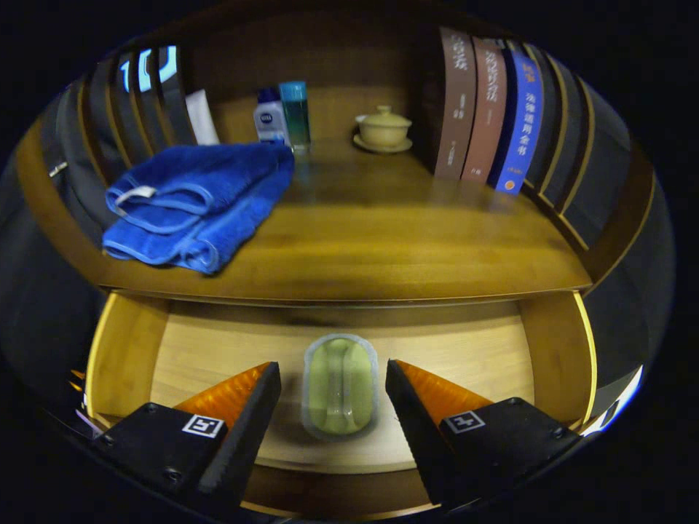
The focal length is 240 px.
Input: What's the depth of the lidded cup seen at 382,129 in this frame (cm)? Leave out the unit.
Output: 27
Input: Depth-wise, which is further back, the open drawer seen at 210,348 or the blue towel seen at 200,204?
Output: open drawer
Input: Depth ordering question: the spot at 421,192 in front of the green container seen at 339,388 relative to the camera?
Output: No.
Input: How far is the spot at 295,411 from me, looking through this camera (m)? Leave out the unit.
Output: 0.19
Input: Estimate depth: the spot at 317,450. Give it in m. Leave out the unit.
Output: 0.16
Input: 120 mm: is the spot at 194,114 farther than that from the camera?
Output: Yes.
